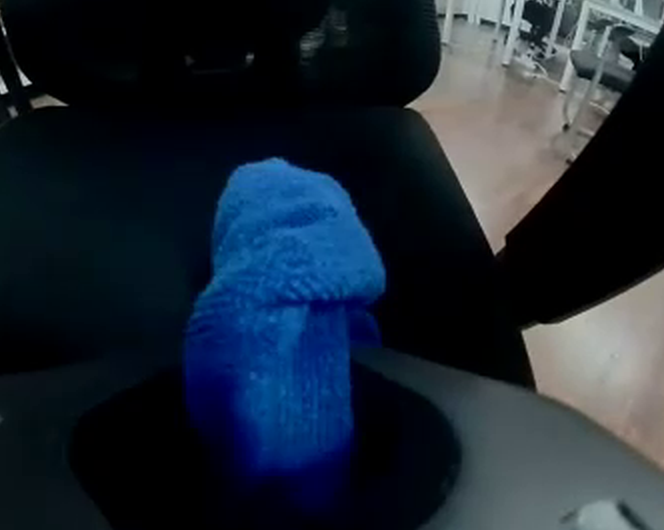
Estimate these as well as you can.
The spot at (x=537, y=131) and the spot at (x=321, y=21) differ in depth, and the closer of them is the spot at (x=321, y=21).
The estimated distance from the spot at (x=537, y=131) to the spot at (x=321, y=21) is 66 inches.
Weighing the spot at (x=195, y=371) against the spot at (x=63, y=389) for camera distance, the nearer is the spot at (x=63, y=389).
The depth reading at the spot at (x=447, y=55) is 80 inches.
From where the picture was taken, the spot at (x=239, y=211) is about 3 inches away.
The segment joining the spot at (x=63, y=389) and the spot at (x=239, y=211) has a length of 3 inches.
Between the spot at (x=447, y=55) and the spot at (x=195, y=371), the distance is 109 inches.
